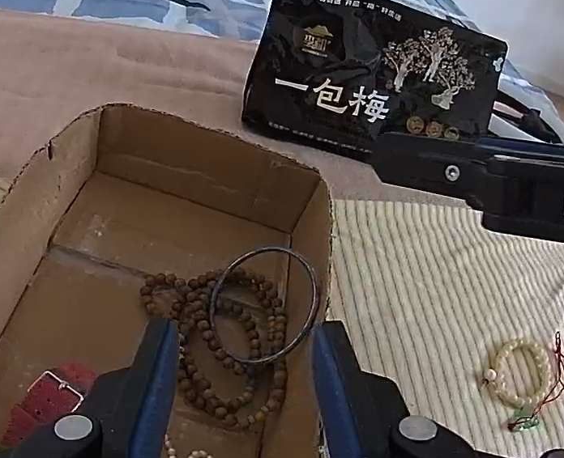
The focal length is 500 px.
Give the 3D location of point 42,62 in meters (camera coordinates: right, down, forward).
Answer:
(-0.236, -0.165, 0.435)

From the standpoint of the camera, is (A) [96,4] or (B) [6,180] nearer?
(B) [6,180]

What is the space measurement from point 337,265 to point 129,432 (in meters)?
0.29

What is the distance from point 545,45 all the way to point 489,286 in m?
1.86

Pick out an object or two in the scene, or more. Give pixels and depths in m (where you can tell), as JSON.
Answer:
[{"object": "red strap", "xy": [48, 400], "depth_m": 0.172}, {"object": "dark blue bangle", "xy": [263, 304]}, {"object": "brown bead necklace", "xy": [232, 392]}, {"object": "black snack bag", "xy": [370, 76], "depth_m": 0.436}, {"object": "cream bead bracelet", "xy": [524, 368]}]

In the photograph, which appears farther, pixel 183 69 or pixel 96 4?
pixel 96 4

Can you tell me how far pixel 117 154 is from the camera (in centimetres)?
33.8

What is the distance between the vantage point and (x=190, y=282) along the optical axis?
297mm

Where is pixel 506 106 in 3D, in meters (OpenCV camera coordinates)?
(0.352, -0.186, 0.705)

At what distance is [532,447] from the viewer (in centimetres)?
29.4

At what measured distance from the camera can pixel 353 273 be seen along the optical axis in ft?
1.18

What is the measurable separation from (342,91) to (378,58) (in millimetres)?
46

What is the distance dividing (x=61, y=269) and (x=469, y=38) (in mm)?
395

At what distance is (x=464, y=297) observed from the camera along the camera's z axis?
378 millimetres

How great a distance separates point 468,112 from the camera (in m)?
0.45

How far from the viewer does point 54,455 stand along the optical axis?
68 mm

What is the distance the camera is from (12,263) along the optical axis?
0.24 meters

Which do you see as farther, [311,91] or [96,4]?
[96,4]
